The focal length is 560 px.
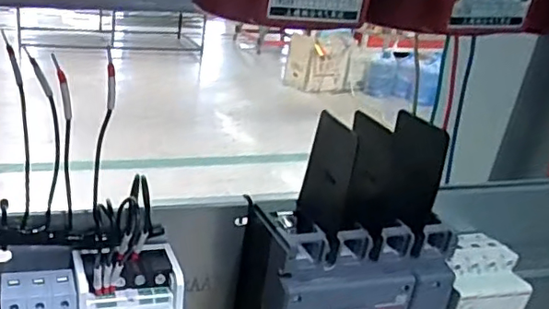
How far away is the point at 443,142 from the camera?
41.4cm

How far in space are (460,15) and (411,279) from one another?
0.689 ft

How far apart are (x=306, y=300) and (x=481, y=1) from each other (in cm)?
22.0

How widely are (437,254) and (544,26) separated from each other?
174 millimetres

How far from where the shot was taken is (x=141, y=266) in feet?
1.290

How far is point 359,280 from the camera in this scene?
42.7 centimetres

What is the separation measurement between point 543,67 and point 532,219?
0.176 meters

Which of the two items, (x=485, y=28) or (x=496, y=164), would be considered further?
(x=496, y=164)

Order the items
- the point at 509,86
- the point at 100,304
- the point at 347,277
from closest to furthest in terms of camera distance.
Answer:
the point at 100,304, the point at 347,277, the point at 509,86

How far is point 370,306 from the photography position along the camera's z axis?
433 mm

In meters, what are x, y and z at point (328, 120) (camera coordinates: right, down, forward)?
(0.036, -0.023, 0.421)

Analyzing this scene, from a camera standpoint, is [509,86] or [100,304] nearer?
[100,304]

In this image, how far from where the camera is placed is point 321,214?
42.4 centimetres

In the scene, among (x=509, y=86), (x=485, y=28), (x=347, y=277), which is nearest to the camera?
(x=485, y=28)

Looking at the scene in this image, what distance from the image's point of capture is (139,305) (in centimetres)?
38.4

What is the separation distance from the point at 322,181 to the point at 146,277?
14.8cm

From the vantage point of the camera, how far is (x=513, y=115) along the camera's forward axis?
719mm

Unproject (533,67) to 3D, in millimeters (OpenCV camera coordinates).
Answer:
(277, -92, 700)

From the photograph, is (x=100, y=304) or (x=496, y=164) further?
(x=496, y=164)

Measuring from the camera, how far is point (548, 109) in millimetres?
721

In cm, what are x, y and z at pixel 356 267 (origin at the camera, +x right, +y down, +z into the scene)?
(5.8, 8.4, 42.7)

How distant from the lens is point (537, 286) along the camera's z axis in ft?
2.366

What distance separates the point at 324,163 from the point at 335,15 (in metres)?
0.160
